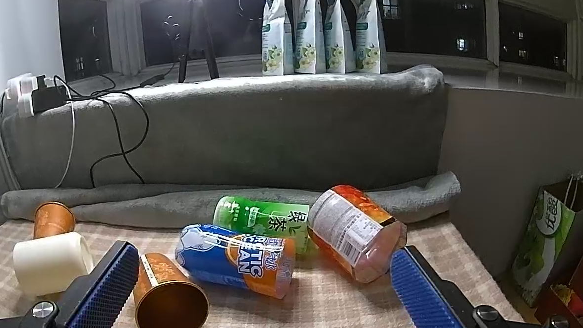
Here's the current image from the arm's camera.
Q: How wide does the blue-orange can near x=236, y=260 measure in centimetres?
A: 5.8 centimeters
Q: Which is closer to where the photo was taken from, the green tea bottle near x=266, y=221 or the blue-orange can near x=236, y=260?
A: the blue-orange can
